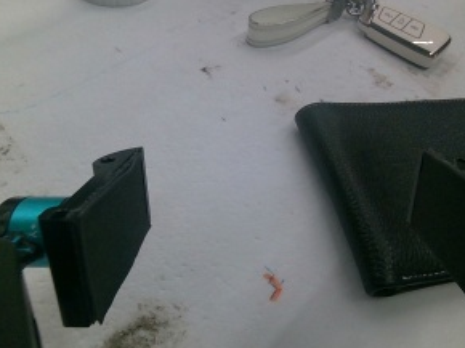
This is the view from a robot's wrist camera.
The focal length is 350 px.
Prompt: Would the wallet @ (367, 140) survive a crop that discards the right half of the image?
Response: no

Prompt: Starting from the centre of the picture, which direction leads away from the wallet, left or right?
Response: left

